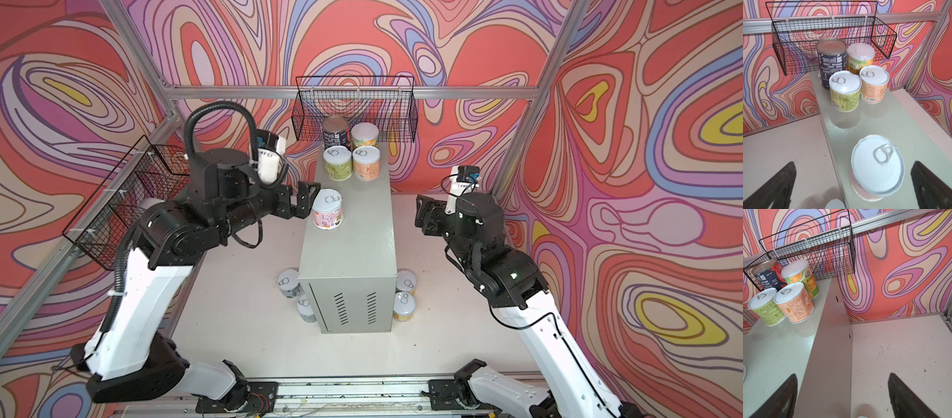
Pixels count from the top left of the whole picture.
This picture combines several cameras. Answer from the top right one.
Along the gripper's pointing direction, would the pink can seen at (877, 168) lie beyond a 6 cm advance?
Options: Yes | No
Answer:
No
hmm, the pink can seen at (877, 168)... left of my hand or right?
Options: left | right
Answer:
right
